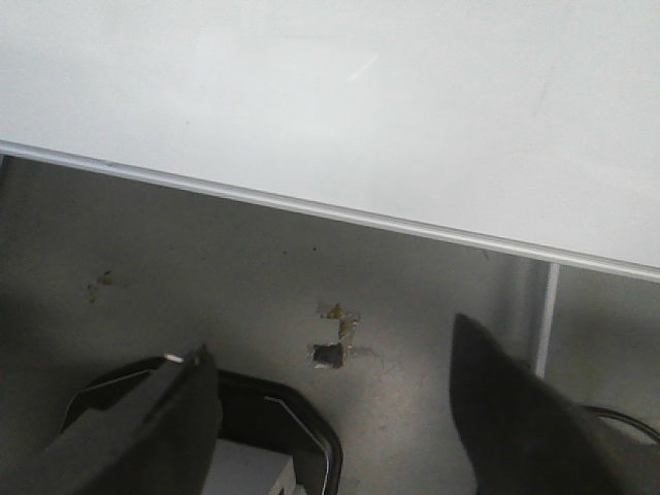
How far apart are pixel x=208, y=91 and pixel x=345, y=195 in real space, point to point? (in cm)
About 14.3 cm.
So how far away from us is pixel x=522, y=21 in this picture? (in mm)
307 mm.
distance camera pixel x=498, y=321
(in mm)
1076 mm or so.
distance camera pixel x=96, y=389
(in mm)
It's roughly 964 mm from the lens.
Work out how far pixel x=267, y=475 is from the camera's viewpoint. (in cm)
79.6 cm from the camera.
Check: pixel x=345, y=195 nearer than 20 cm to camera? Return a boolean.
false
